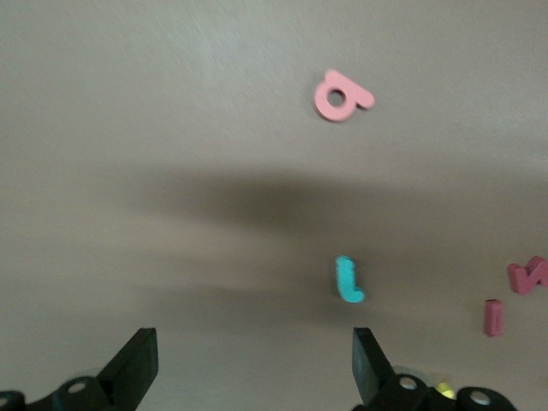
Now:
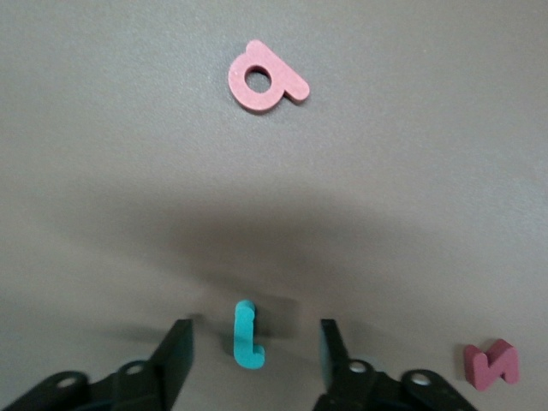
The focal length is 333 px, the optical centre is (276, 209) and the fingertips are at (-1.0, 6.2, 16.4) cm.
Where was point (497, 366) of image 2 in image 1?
[535, 276]
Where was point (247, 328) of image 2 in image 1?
[348, 274]
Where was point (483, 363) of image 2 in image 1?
[523, 275]
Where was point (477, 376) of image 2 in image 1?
[519, 284]
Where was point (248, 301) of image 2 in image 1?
[347, 256]
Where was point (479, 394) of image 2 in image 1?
[522, 297]
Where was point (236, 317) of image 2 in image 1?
[339, 267]
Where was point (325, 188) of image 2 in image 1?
[391, 167]
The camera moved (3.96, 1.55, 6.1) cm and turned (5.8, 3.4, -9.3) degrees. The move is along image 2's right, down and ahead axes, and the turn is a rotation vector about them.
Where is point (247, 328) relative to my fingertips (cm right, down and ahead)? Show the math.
Match in image 1: (348, 274)
Lens distortion: small
With the camera's turn undone = (348, 274) rotated by (-5.8, -3.4, 9.3) degrees = (315, 318)
Shift in x = 315 − 247 = 68 px
Pixels from centre = 315 − 276 = 39 px
Depth = (focal length × move right − pixels from centre × move ahead) ÷ shift = (333 × 3.96 − 39 × 6.1) ÷ 68 = (1318.68 − 237.9) ÷ 68 = 1080.78 ÷ 68 = 15.9 cm
Right of the camera = (x − centre x) × depth ÷ focal length = (247 − 276) × 15.9 ÷ 333 = -1.4 cm
Down from the camera = (y − centre y) × depth ÷ focal length = (328 − 209) × 15.9 ÷ 333 = 5.7 cm
Offset = (right, down, depth) − fingertips = (-1.4, 5.7, 15.9) − (-1.0, 6.2, 16.4) = (-0.4, -0.5, -0.5) cm
Would the fingertips close on that exact spot? yes
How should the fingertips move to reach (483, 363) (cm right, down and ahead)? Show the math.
Match in image 1: (523, 275)
Lens distortion: small
With the camera's turn undone = (523, 275) rotated by (-5.8, -3.4, 9.3) degrees = (484, 345)
Shift in y = 345 − 363 = -18 px
Pixels from centre = 345 − 209 = 136 px
Depth = (focal length × move down − pixels from centre × move ahead) ÷ shift = (333 × 1.55 − 136 × 6.1) ÷ (-18) = (516.15 − 829.6) ÷ (-18) = -313.45 ÷ (-18) = 17.4 cm
Right of the camera ≈ 10.9 cm
Down from the camera ≈ 8.2 cm
Offset = (right, down, depth) − fingertips = (10.9, 8.2, 17.4) − (-1.0, 6.2, 16.4) = (11.9, 2.0, 1.0) cm
Would the fingertips close on that exact spot? no
